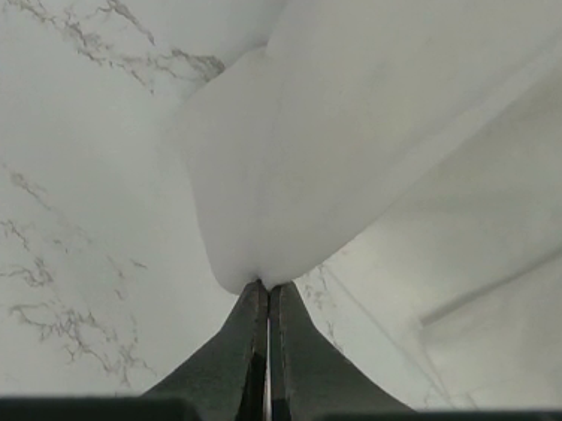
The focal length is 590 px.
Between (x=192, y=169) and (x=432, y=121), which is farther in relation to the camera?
(x=192, y=169)

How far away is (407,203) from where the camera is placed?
0.22 m

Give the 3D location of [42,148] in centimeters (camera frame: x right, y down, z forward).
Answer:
(-11.1, -2.9, 27.2)

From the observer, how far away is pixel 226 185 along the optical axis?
0.807 ft

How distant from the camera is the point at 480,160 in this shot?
0.21 meters

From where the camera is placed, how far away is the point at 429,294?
0.760 feet

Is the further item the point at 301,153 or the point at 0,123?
the point at 0,123

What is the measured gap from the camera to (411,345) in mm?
240

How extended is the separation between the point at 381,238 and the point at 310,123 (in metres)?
0.05

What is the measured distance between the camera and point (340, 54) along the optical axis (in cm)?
21.8

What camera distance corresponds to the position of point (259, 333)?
107 mm

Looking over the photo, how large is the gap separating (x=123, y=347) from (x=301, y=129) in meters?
0.15

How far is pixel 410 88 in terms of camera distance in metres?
0.21

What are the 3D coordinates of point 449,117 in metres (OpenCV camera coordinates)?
(0.060, -0.034, 0.212)

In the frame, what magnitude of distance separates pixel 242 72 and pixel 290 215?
0.06m

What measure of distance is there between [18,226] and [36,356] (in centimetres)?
7.4

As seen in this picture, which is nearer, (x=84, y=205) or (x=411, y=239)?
(x=411, y=239)

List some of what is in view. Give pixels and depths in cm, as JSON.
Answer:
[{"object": "white cloth", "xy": [387, 114], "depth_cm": 21.9}]
